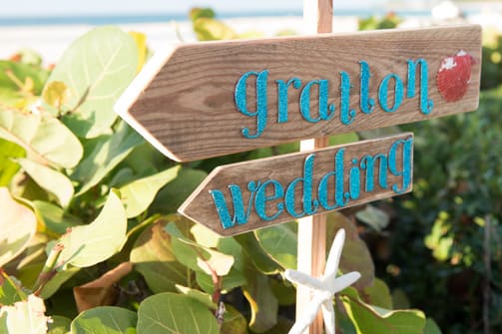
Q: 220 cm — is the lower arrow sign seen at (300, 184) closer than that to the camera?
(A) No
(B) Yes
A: B
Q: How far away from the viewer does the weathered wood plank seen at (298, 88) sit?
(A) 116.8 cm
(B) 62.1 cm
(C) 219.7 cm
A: A
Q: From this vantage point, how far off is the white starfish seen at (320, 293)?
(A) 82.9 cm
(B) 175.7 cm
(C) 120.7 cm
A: C
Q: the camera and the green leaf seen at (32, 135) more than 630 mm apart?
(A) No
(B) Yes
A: B
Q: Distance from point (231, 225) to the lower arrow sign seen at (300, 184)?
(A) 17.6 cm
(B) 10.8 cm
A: B
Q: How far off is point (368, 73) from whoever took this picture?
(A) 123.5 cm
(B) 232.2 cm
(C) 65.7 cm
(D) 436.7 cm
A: A
